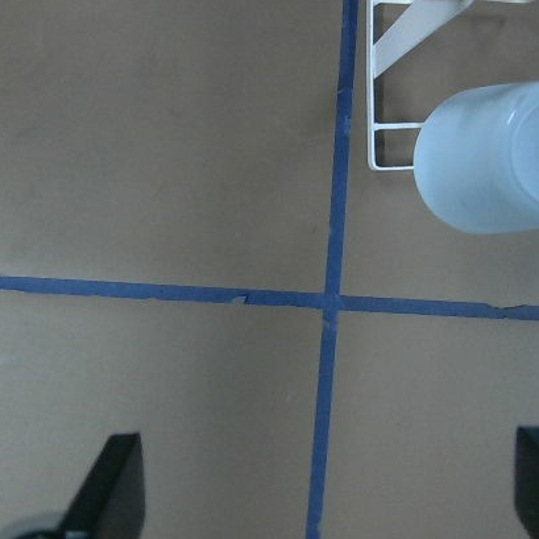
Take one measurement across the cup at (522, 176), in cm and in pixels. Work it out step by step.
True size: about 5.9 cm
Opposite edges: (514, 83), (528, 229)
Size in the image = sqrt((528 - 514)^2 + (229 - 83)^2) = 147 px
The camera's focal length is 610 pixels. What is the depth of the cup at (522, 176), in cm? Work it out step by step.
Distance = focal length * true size / size in the image = 610 * 5.9 / 147 = 24.5 cm
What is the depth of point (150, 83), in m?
0.383
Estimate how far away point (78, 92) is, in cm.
38.1
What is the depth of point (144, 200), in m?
0.388
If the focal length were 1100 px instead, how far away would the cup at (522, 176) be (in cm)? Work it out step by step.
Distance = focal length * true size / size in the image = 1100 * 5.9 / 147 = 44.1 cm
